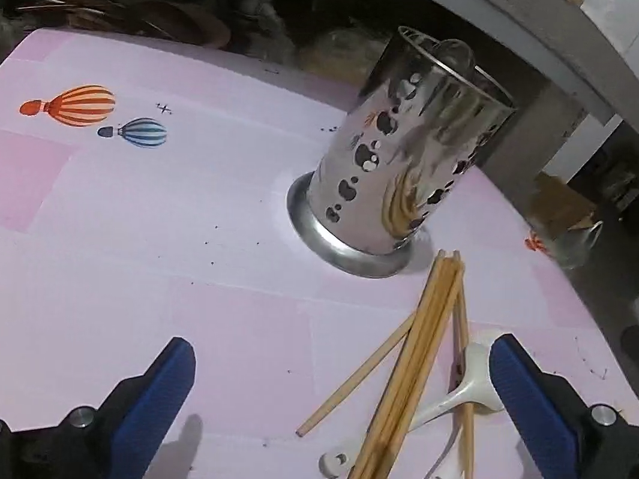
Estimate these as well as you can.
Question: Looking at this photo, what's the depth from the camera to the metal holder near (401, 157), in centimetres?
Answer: 22.6 centimetres

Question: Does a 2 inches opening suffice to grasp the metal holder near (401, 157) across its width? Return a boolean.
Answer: False

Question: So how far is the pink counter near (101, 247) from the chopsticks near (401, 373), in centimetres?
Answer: 20.9 centimetres

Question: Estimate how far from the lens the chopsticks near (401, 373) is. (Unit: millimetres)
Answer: 227 millimetres

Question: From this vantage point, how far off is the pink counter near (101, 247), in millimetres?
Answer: 195 millimetres

